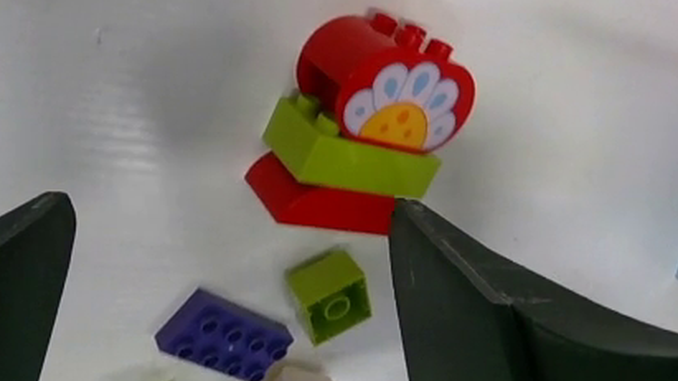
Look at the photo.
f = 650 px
- Ignoring the half of the frame that the purple brick at pixel (213, 333) is missing from, which half remains to look at, left or right?
- Left
- If you stood behind the lens, would the green brick at pixel (320, 157) be on your right compared to the purple brick at pixel (213, 333)?
- Yes
- If you read the image row by row starting at the bottom edge, which of the lime brick at pixel (327, 284) or the red lego at pixel (398, 94) comes up first?
- The lime brick
